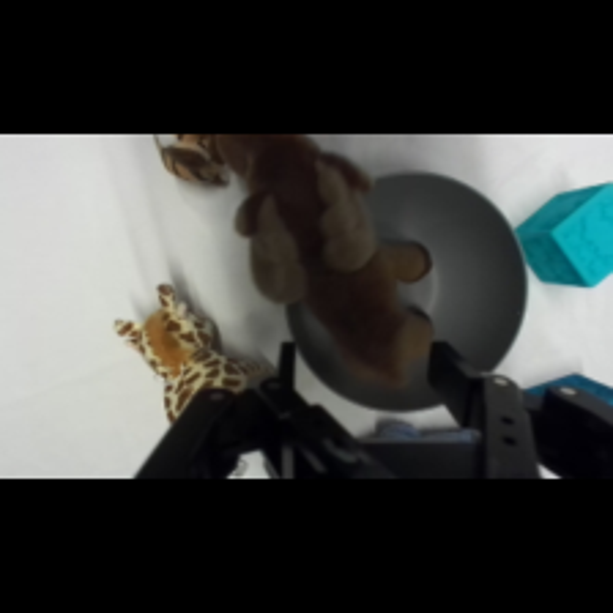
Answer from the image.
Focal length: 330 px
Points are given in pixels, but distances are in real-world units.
[INFO] line length the spot at (x=477, y=351) to the spot at (x=58, y=395): 378 mm
[INFO] true distance the spot at (x=422, y=195) to the spot at (x=387, y=400): 161 mm
[INFO] pixel of the grey bowl: (x=480, y=261)
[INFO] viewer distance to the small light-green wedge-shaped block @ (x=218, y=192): not visible
[INFO] spotted tan plush toy position in the image: (x=179, y=354)
